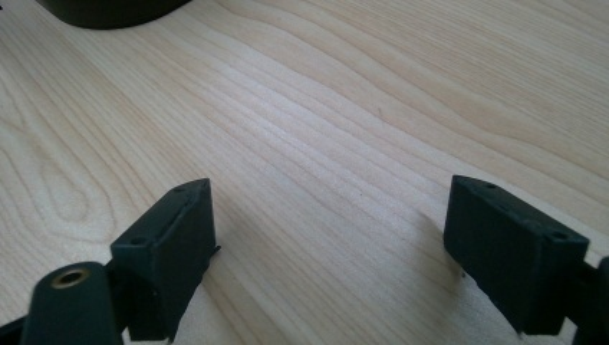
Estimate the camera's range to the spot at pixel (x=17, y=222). 0.107 m
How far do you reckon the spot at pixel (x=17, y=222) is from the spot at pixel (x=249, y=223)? 0.080 m
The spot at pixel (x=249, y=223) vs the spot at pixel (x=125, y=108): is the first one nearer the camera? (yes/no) yes
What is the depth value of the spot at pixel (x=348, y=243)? 0.104 m
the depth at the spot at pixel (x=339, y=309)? 0.094 m
